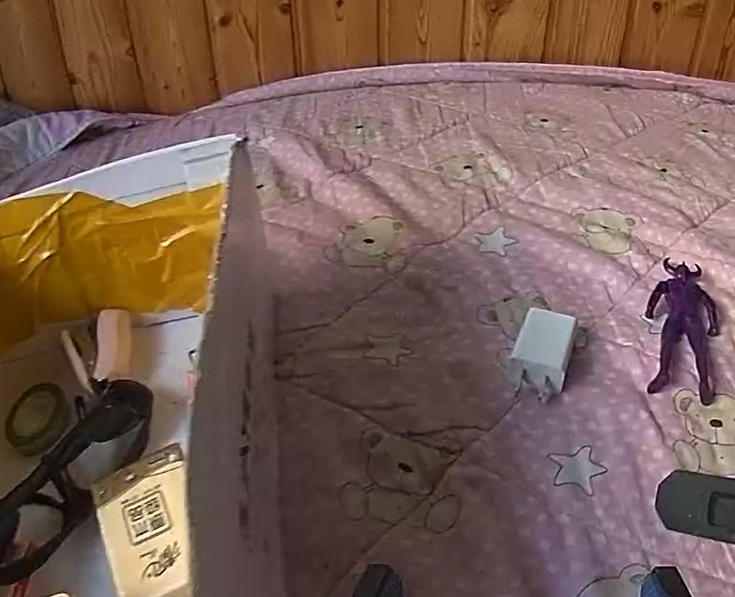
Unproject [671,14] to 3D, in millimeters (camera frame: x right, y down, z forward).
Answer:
(318, -351, 565)

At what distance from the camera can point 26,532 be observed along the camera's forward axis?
27.5 cm

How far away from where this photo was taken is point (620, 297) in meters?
0.355

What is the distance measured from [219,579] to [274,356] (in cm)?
20.1

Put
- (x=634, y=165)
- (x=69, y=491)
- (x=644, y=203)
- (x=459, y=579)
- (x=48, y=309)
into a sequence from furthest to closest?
(x=634, y=165), (x=644, y=203), (x=48, y=309), (x=69, y=491), (x=459, y=579)

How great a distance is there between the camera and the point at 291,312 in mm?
373

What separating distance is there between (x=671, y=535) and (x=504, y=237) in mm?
237

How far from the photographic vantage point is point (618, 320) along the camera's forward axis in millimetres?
338

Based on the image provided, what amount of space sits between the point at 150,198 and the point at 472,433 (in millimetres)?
220

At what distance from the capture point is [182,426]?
31.7 cm

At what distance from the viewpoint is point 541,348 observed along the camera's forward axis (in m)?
0.304

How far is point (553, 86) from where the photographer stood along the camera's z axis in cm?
61.6

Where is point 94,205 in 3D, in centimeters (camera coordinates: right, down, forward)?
(-16.0, -6.0, 31.4)

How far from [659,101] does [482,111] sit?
213 millimetres

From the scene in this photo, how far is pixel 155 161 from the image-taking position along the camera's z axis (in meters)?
0.301

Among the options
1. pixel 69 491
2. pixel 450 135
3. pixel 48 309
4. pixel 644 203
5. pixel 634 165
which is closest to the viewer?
pixel 69 491

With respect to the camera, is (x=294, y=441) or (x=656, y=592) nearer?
(x=656, y=592)

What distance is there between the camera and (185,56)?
614 mm

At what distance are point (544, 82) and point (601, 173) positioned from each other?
209 millimetres

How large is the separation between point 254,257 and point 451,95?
0.389m

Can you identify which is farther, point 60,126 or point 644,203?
point 60,126

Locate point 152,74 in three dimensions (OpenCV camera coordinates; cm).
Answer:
(-26.0, -26.7, 62.4)
